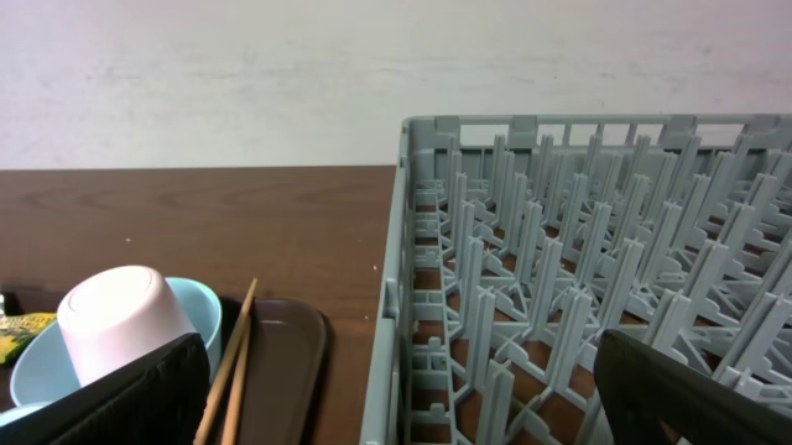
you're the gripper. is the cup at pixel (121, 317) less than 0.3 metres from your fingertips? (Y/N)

Y.

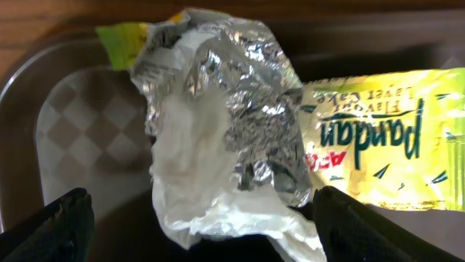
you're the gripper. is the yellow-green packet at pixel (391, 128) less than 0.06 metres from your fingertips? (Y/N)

N.

